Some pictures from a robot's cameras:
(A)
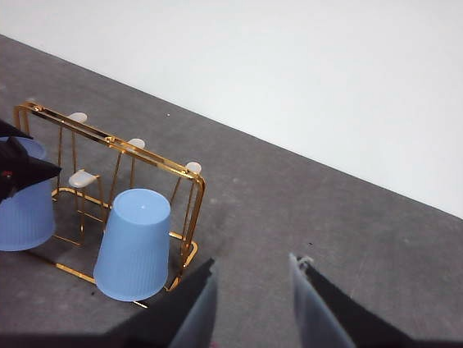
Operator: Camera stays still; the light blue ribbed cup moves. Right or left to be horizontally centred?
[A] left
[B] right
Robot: [B]
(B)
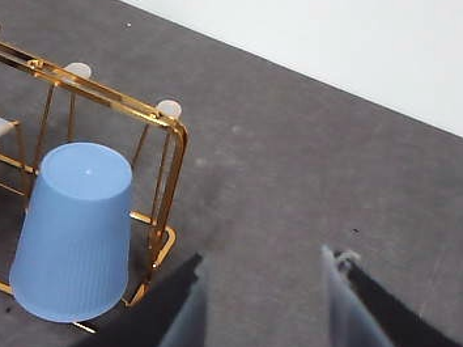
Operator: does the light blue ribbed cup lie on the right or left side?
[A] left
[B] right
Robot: [A]
